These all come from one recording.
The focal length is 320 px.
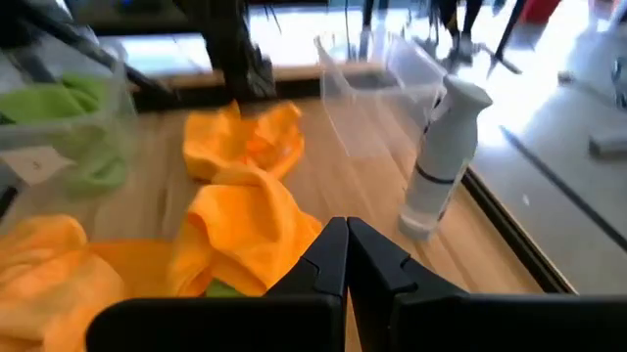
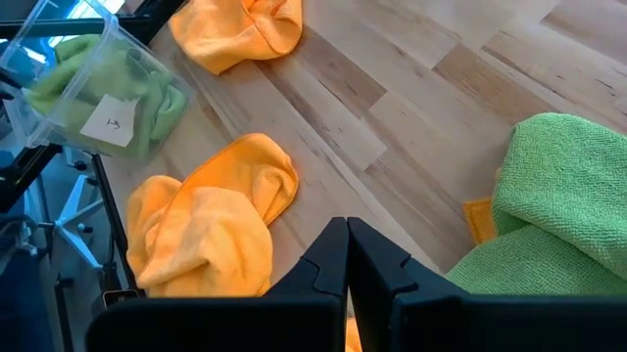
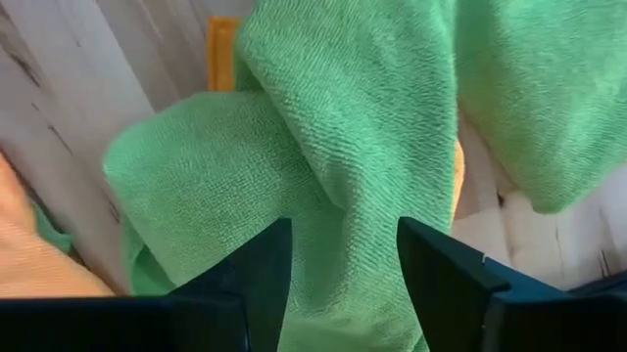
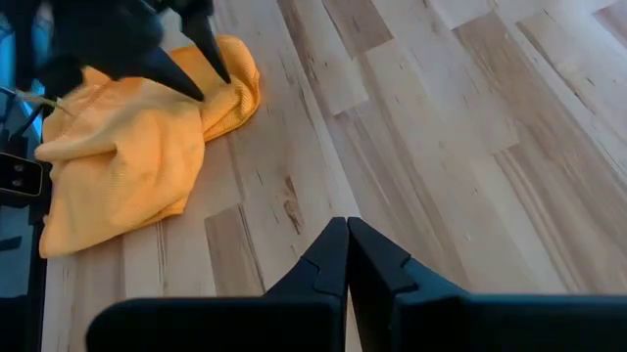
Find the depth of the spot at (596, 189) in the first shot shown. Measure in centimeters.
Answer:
184.4 cm
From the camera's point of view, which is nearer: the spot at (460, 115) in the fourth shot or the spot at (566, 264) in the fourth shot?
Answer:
The spot at (566, 264) in the fourth shot
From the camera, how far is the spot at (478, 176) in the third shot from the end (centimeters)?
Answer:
28.2 cm
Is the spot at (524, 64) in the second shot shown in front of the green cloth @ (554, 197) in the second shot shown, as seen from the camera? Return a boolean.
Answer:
False
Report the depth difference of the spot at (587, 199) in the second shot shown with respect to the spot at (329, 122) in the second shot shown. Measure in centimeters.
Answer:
-16.1 cm
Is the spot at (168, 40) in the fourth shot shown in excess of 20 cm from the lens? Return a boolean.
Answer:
True
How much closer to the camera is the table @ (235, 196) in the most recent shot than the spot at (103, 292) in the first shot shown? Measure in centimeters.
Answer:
7.2 cm
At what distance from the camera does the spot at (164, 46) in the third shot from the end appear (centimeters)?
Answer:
57.1 cm
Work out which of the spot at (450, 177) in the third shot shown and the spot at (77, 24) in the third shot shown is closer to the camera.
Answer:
The spot at (450, 177) in the third shot shown
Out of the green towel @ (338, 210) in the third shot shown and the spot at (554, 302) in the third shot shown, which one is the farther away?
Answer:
The green towel @ (338, 210) in the third shot shown
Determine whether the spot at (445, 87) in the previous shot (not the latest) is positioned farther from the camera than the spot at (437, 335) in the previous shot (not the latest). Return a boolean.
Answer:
True
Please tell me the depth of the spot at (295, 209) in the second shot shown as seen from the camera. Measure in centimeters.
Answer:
35.6 cm
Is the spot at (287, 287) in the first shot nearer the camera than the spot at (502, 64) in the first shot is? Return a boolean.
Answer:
True
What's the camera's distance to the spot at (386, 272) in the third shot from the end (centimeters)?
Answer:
6.8 cm
